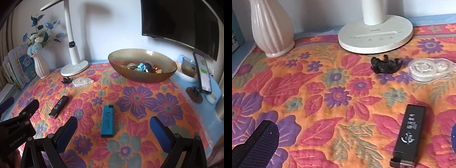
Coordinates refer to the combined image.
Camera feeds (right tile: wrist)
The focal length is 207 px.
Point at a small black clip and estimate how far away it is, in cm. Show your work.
Location: (386, 65)
Opposite edges: (370, 64), (402, 64)
Span in the image = 402 - 370 = 32 px
Actual span ≈ 4.9 cm
Depth = focal length * actual span / span in the image = 207 * 4.9 / 32 = 31.7 cm
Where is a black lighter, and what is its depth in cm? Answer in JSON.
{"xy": [409, 135], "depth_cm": 20.1}
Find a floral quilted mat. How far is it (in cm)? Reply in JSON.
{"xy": [312, 161], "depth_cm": 20.3}
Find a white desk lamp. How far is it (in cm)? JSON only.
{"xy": [375, 38], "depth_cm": 39.6}
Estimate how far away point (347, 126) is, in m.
0.24
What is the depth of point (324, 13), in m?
0.54
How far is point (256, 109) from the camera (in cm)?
28.2
